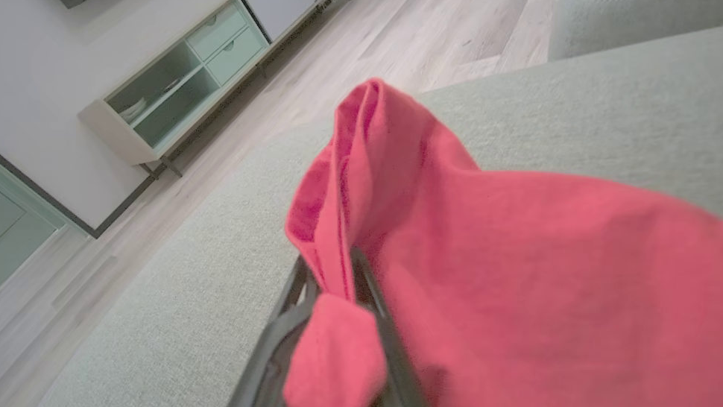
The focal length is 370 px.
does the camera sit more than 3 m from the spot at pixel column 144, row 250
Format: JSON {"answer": false}
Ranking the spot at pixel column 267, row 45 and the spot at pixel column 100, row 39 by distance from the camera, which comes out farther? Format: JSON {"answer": "spot at pixel column 267, row 45"}
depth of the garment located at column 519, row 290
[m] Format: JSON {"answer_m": 0.11}
